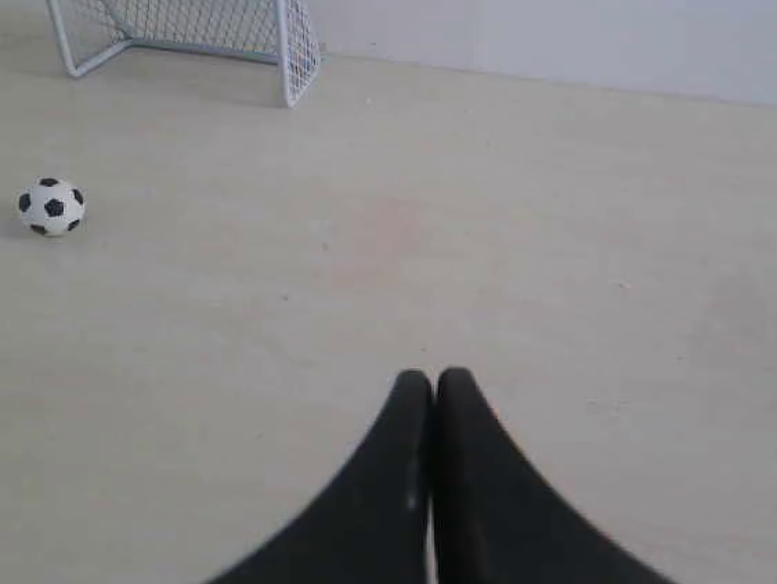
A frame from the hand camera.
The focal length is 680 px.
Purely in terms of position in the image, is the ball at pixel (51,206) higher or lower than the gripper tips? higher
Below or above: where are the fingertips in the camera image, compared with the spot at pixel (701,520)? above
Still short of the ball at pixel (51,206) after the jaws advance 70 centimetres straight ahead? no
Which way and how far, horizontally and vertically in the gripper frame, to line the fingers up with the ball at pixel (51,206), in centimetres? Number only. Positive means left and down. [22.5, 5.3]
